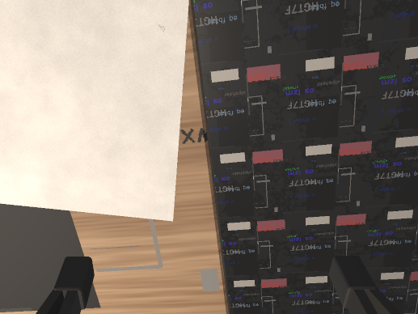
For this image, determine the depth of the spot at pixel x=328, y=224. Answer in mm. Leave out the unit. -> 1042
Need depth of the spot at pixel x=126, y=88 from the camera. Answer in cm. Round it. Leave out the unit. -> 24
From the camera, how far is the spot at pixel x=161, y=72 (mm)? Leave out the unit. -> 237
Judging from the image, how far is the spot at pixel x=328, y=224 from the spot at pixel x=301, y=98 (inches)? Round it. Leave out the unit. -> 14
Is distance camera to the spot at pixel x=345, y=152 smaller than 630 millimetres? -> nope
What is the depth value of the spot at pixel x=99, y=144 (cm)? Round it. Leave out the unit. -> 26
